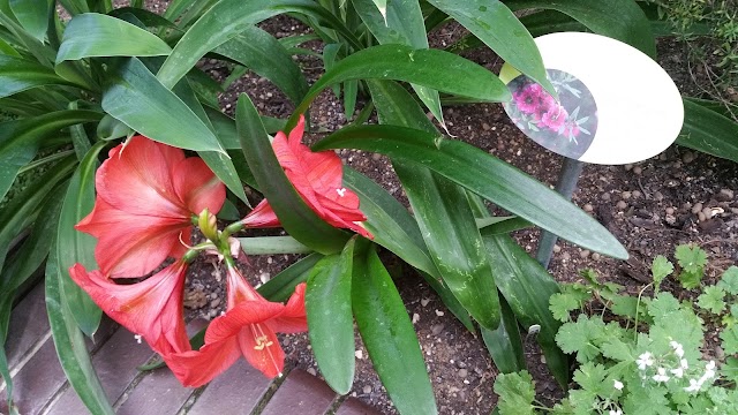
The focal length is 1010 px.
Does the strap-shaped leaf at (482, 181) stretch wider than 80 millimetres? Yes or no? No.
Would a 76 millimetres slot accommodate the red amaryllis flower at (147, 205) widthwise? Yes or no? No.
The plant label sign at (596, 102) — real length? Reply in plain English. close to 180 millimetres
